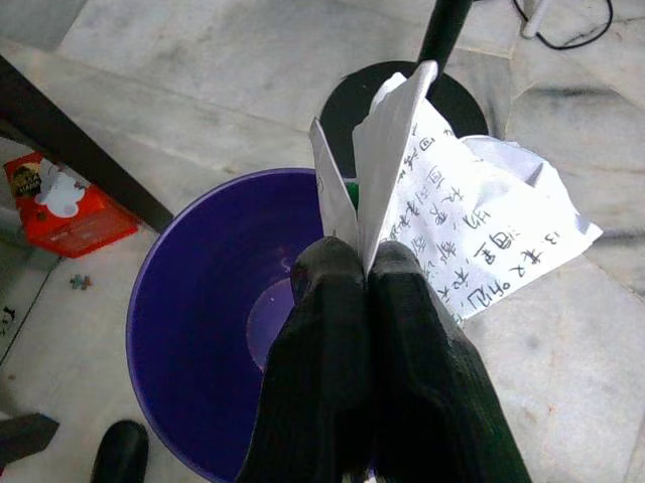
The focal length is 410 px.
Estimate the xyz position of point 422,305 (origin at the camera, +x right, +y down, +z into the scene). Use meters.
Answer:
(0.016, 0.011, 0.066)

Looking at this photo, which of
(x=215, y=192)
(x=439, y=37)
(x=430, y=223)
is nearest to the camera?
(x=430, y=223)

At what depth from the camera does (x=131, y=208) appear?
0.56 meters

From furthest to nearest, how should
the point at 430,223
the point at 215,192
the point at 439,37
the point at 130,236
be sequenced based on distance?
the point at 130,236
the point at 439,37
the point at 215,192
the point at 430,223

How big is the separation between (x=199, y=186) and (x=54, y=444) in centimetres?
44.4

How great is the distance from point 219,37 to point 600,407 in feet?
2.94

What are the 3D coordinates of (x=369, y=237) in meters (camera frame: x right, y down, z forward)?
(0.010, 0.000, 0.091)

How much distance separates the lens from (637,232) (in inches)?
26.69

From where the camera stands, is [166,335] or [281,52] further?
[281,52]

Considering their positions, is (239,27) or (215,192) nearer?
(215,192)

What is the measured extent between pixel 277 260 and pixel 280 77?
36.2cm

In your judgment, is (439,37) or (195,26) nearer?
(439,37)

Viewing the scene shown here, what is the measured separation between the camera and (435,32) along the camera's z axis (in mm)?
504

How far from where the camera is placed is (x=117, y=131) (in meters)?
0.72

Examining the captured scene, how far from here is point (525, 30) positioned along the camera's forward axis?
759 millimetres

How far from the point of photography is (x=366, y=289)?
0.249ft

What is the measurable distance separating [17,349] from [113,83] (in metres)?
0.48

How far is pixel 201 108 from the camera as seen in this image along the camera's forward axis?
728mm

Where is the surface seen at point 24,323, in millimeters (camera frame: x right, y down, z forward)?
(-474, 136, 641)

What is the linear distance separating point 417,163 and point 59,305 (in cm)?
71.0

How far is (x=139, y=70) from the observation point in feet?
2.45

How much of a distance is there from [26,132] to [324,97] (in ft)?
1.59

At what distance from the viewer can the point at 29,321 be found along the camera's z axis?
643 millimetres
